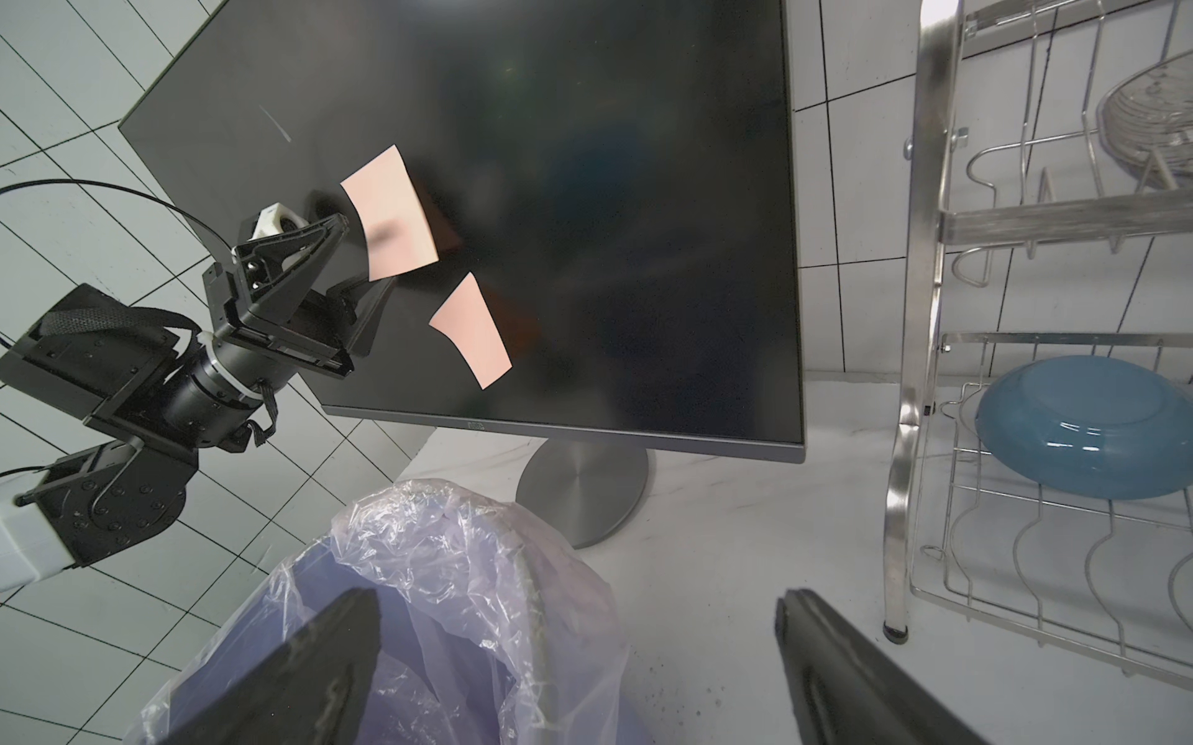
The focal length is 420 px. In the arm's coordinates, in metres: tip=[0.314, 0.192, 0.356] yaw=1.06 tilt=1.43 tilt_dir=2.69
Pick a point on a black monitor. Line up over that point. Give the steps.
Black monitor: pixel (613, 192)
Where the gripper would land: below the image
Gap right in the image ~ 0.029 m
Gap up in the image ~ 0.206 m
Image right, in the arm's axes = (cos(yaw), sin(yaw)) = (cos(1.06), sin(1.06)) = (0.489, 0.872)
Image up, in the arm's axes = (-sin(yaw), cos(yaw)) = (-0.872, 0.489)
Move = gap right * image right + gap up * image up = 0.029 * (0.489, 0.872) + 0.206 * (-0.872, 0.489) = (-0.165, 0.126) m
Goal = tip + move = (0.314, 0.192) + (-0.165, 0.126) = (0.149, 0.318) m
Distance to move = sqrt((-0.165)**2 + 0.126**2) = 0.208 m
Lined up already (within 0.02 m)? 0.208 >= 0.02, so no
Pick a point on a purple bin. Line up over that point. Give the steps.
Purple bin: pixel (452, 515)
Where the gripper would land: below the image
Gap right in the image ~ -0.113 m
Gap up in the image ~ 0.105 m
Image right, in the arm's axes = (cos(yaw), sin(yaw)) = (cos(1.06), sin(1.06)) = (0.489, 0.872)
Image up, in the arm's axes = (-sin(yaw), cos(yaw)) = (-0.872, 0.489)
Move = gap right * image right + gap up * image up = -0.113 * (0.489, 0.872) + 0.105 * (-0.872, 0.489) = (-0.147, -0.047) m
Goal = tip + move = (0.314, 0.192) + (-0.147, -0.047) = (0.167, 0.145) m
Distance to move = sqrt((-0.147)**2 + (-0.047)**2) = 0.154 m
Lined up already (within 0.02 m)? 0.154 >= 0.02, so no
